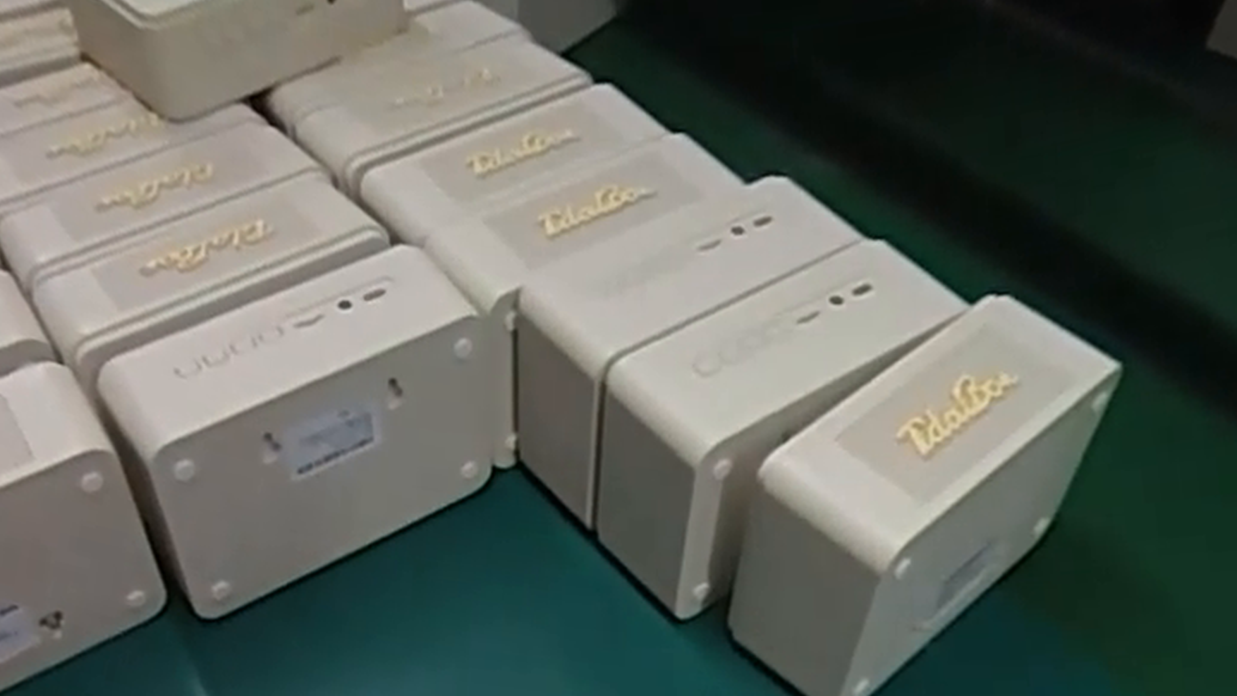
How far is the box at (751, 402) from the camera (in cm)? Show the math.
Edge pixels: (883, 241), (616, 560)
True size ≈ 16.5 cm
Size in pixels = sqrt((883 - 616)^2 + (560 - 241)^2) = 416 px
Focal length ≈ 1230 px
Distance from the camera = focal length * true size / size in pixels = 1230 * 16.5 / 416 = 48.8 cm
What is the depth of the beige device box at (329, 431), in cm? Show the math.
Edge pixels: (138, 498), (507, 349)
True size ≈ 16.1 cm
Size in pixels = sqrt((507 - 138)^2 + (498 - 349)^2) = 398 px
Distance from the camera = focal length * true size / size in pixels = 1230 * 16.1 / 398 = 49.8 cm
